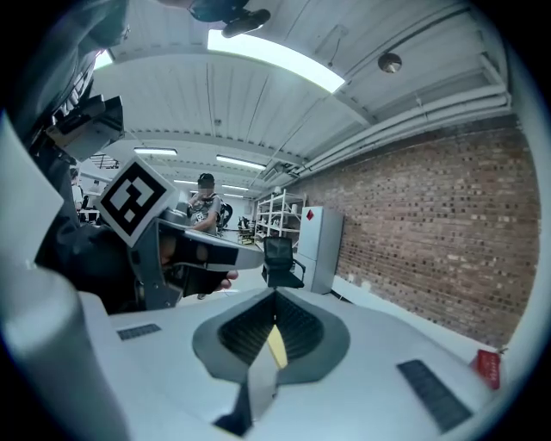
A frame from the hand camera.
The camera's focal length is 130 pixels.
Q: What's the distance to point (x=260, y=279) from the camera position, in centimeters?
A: about 239.0 centimeters
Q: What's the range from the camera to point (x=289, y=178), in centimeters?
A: about 370.8 centimeters
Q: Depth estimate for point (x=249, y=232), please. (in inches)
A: about 196.2 inches
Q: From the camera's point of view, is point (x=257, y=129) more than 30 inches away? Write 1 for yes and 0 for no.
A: 1
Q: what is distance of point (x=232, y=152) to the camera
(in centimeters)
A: about 290.3 centimeters
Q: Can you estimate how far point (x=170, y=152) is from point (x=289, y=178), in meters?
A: about 3.117 meters
